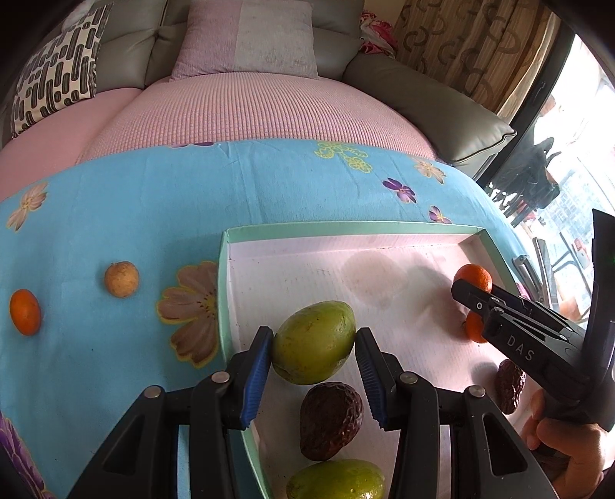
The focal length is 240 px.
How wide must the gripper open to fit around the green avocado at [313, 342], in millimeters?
39

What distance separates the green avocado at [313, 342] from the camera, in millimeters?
101

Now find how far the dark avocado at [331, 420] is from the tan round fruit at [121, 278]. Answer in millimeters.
144

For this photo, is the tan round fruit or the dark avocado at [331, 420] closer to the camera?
dark avocado

